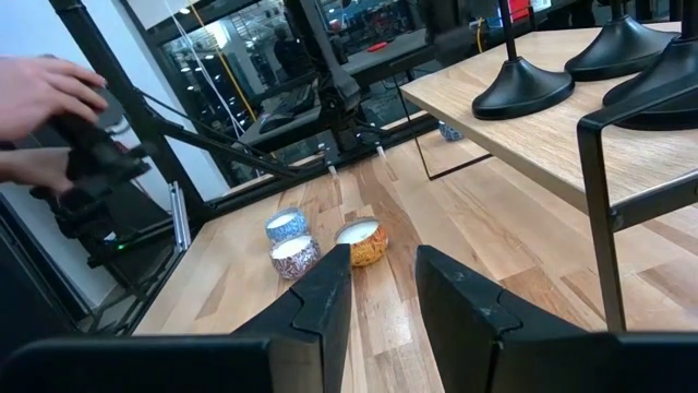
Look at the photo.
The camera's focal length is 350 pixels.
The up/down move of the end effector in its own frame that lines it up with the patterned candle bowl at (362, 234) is 13 centimeters down.
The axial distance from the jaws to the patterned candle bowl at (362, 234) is 27 centimeters.
